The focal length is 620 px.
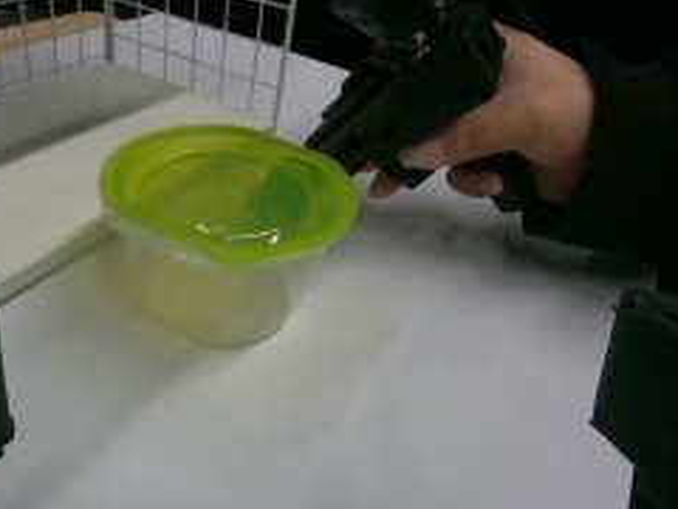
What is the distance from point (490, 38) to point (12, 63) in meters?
0.368

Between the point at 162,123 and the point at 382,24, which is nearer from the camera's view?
the point at 382,24

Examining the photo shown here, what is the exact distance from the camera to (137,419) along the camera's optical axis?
0.715ft

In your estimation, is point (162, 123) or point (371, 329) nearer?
point (371, 329)

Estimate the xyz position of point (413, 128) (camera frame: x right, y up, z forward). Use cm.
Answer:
(3.3, 5.7, 29.4)

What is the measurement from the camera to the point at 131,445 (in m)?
0.208

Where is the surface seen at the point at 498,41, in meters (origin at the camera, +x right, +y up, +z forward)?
(0.070, 0.096, 0.296)

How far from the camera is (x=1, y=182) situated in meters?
0.301

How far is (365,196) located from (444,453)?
0.641 feet

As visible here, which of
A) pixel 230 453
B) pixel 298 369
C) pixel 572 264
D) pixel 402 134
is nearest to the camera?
pixel 230 453

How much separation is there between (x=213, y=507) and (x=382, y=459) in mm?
68

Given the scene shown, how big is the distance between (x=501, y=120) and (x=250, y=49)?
367mm

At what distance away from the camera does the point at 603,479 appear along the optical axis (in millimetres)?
249

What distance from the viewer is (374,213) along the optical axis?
383 millimetres

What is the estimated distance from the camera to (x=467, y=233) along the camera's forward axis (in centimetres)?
38.6

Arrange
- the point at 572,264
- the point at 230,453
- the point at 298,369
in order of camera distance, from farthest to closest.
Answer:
the point at 572,264 > the point at 298,369 > the point at 230,453

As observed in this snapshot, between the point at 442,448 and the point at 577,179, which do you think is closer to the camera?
the point at 442,448

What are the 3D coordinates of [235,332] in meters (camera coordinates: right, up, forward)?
(-0.044, -0.033, 0.257)

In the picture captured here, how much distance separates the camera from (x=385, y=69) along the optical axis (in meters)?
0.310

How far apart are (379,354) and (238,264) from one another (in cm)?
8.8

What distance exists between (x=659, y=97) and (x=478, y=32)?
0.098 metres

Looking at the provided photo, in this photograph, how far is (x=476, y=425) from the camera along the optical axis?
0.845 ft

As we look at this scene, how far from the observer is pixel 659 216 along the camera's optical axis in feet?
1.094
